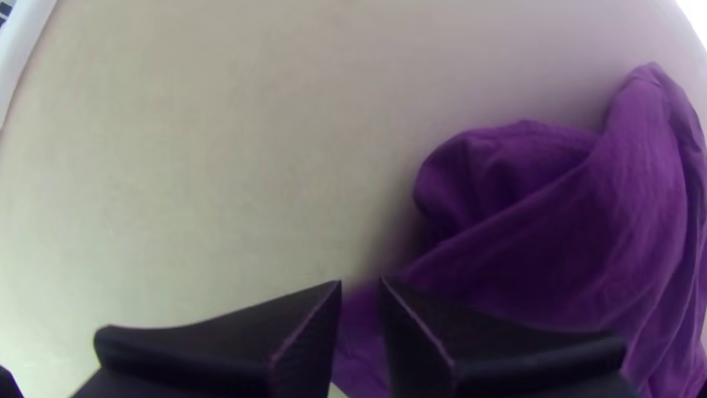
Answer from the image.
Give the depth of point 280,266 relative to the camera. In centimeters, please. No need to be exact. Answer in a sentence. Point 280,266 sits 12 centimeters from the camera.
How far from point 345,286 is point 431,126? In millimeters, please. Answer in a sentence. From point 431,126 to point 345,286 it is 71 millimeters.
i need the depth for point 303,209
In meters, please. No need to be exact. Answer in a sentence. The range from the camera to point 303,209 is 0.12 meters.
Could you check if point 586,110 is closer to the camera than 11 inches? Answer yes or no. yes
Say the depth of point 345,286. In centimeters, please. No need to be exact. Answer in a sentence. Point 345,286 has a depth from the camera of 13 centimeters.
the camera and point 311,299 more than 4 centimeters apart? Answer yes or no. yes
